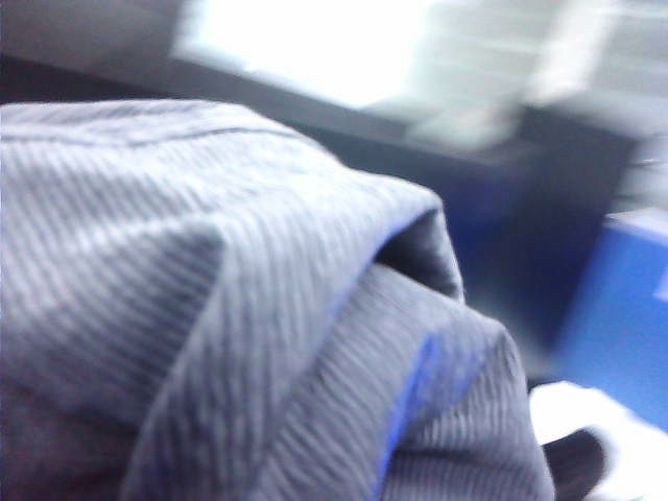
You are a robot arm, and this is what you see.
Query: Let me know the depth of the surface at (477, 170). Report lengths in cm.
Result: 54.0
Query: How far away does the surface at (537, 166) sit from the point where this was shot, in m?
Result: 0.607
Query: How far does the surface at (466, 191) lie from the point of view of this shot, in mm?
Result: 537
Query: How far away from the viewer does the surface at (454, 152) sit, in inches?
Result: 20.2
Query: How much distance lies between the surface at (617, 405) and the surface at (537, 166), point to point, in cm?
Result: 44.9
